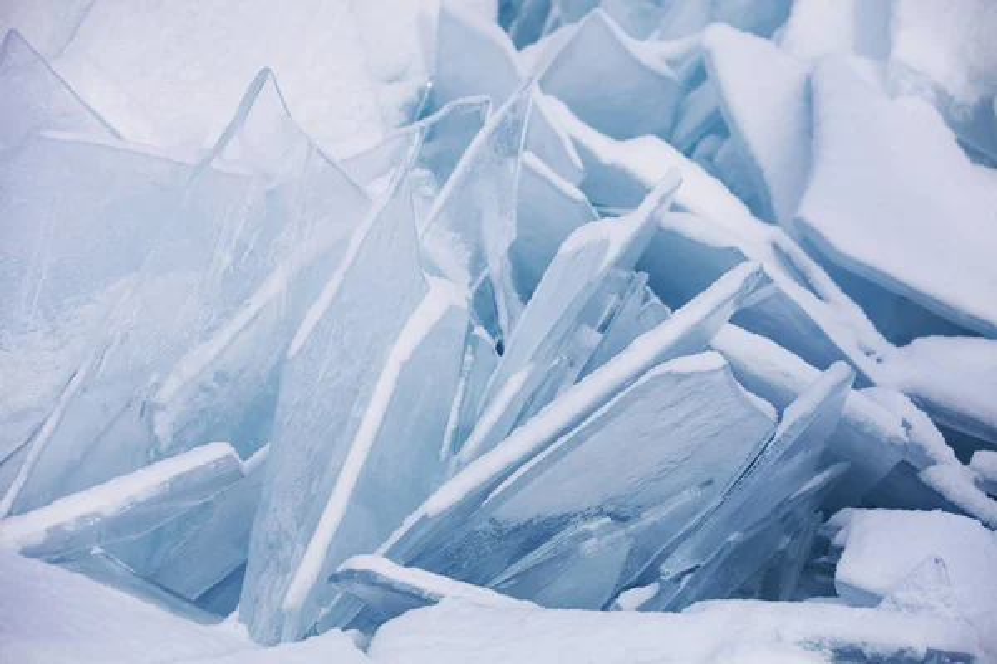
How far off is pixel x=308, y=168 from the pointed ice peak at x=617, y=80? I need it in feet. Approximately 3.7 ft.
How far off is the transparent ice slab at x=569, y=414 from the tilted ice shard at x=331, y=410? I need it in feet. Approximately 1.4 ft.
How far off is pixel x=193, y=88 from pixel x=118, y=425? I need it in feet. Approximately 3.6 ft.
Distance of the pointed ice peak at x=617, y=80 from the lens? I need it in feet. Approximately 8.8 ft.
